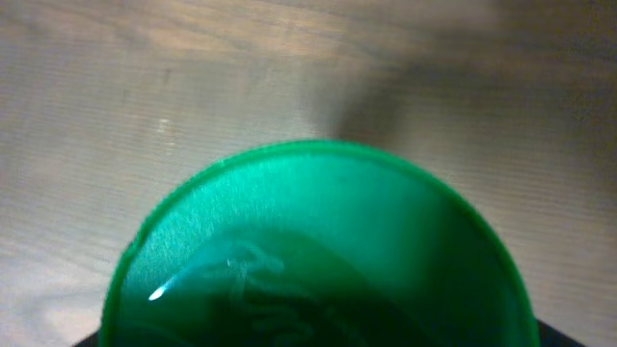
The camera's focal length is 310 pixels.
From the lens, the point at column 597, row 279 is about 176 millimeters away.
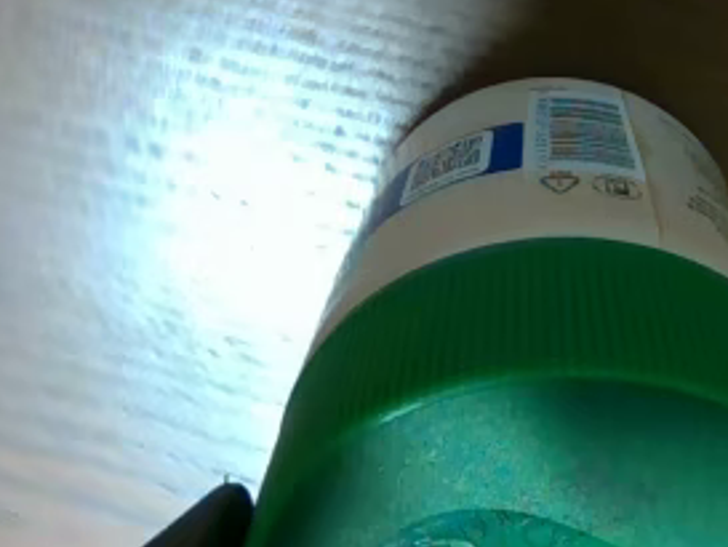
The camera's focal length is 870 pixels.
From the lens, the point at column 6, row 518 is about 214 millimeters away.
